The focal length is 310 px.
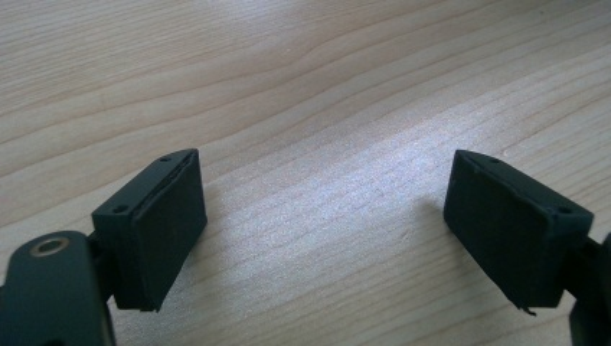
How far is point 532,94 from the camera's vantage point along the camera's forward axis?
0.411ft

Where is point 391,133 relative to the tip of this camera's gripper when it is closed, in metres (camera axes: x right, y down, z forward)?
(0.022, -0.017, 0.005)

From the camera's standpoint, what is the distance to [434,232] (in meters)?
0.10

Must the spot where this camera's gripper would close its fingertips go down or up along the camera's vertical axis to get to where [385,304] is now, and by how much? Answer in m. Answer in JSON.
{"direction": "down", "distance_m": 0.037}

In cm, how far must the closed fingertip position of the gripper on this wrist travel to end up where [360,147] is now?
1.5

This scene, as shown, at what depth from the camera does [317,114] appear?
4.71 inches

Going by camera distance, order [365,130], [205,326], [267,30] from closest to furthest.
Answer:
[205,326]
[365,130]
[267,30]

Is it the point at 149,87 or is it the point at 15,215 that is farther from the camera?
the point at 149,87

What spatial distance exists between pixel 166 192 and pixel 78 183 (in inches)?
2.26

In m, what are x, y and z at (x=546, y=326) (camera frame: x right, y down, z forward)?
(0.070, 0.044, 0.090)

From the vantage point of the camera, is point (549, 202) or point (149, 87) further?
point (149, 87)

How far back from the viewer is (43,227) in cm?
10.0

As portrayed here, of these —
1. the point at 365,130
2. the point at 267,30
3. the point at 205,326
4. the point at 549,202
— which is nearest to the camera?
the point at 549,202

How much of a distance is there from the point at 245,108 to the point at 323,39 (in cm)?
4.8

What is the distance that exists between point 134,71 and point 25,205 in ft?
0.20

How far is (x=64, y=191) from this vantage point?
0.345 ft

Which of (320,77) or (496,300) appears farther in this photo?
(320,77)

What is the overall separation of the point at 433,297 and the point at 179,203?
0.252ft

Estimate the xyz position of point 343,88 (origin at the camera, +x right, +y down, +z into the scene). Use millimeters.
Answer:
(15, -34, 125)

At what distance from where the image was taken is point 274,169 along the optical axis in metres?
0.11

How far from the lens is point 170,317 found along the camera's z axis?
0.294 ft

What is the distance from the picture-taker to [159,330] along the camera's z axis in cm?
8.8

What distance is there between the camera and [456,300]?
0.304 feet

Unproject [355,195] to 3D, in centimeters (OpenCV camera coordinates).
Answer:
(1.7, 0.7, 10.6)

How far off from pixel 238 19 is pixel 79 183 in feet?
0.31

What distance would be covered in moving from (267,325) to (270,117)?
0.233 ft

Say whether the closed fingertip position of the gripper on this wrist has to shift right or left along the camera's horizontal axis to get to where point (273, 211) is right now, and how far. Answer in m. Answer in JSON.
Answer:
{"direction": "left", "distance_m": 0.021}
